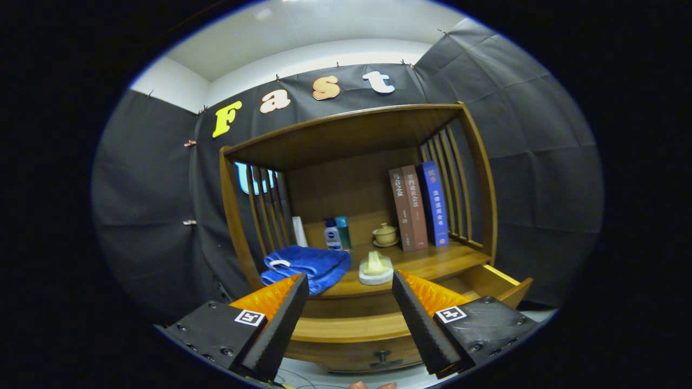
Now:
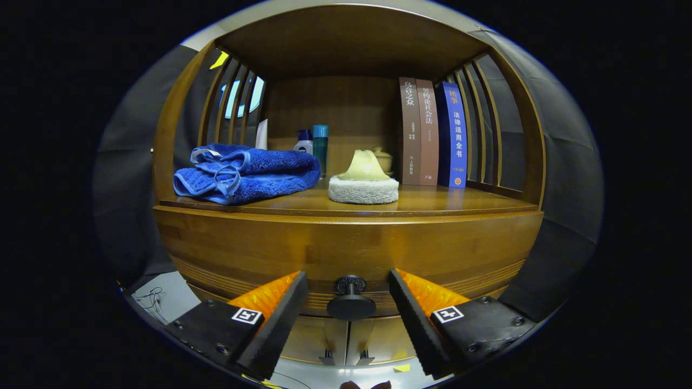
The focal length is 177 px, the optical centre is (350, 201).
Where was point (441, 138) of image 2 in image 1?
[426, 214]
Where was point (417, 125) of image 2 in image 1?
[407, 211]
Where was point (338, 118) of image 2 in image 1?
[349, 196]
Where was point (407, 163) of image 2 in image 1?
[405, 238]
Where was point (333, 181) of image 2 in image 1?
[361, 275]
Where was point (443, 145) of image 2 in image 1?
[428, 219]
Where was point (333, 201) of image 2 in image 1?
[364, 285]
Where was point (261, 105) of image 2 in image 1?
[286, 193]
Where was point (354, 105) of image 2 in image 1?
[359, 186]
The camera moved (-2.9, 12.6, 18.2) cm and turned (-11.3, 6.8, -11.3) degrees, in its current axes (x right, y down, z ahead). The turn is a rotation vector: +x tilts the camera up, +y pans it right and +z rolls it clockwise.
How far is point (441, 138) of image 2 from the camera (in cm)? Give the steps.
In image 1: (426, 214)
Lens distortion: too large to triangulate
Depth ~ 30.3 cm
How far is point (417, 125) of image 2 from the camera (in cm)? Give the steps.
In image 1: (407, 211)
Lens distortion: too large to triangulate
Depth ~ 29.2 cm
